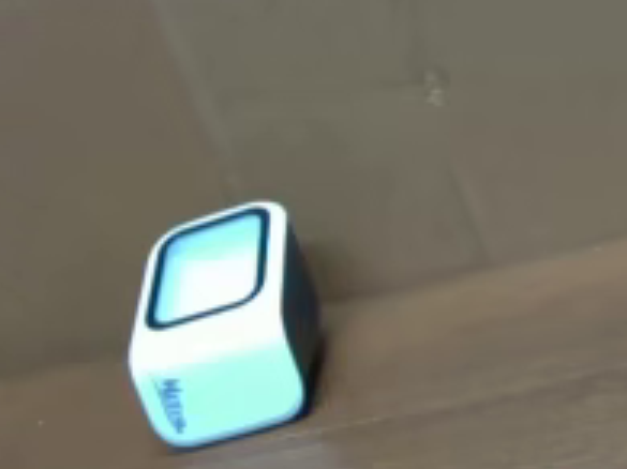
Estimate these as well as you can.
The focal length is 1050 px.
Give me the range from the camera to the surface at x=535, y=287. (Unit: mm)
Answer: 589 millimeters
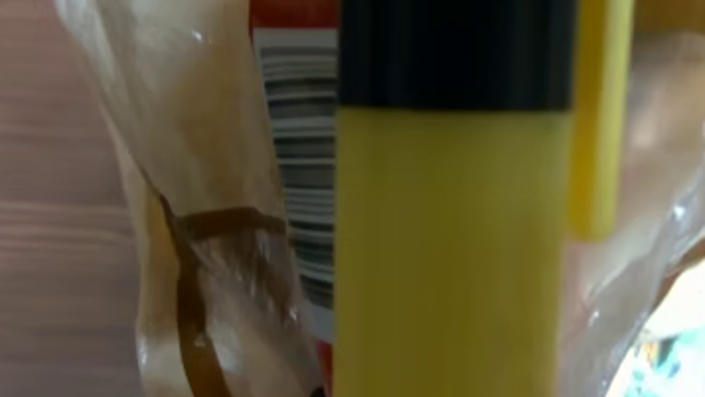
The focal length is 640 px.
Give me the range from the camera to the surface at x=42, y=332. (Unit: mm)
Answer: 390 millimeters
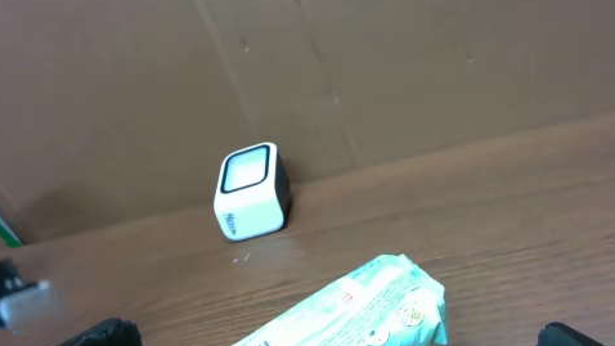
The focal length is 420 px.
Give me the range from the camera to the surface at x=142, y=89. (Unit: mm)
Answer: 693 millimeters
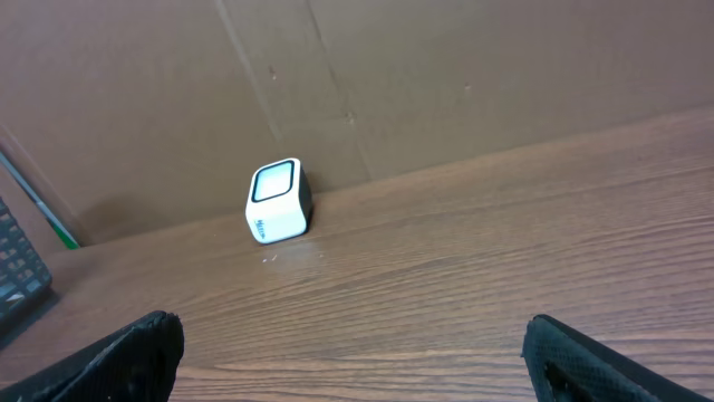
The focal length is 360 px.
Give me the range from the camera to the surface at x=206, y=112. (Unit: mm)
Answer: 654 millimeters
